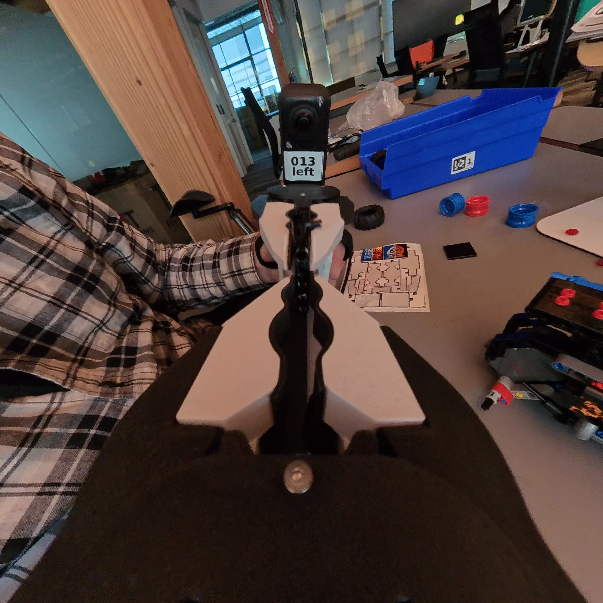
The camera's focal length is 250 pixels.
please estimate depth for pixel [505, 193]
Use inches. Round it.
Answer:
16 inches.
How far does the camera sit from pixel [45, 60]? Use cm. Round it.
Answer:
170 centimeters.
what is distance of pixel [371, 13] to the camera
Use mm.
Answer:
4987 millimeters.
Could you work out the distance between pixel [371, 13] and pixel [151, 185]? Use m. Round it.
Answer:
5.86 meters.
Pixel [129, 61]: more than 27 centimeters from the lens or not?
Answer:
Yes.
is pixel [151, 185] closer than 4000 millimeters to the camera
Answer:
Yes.
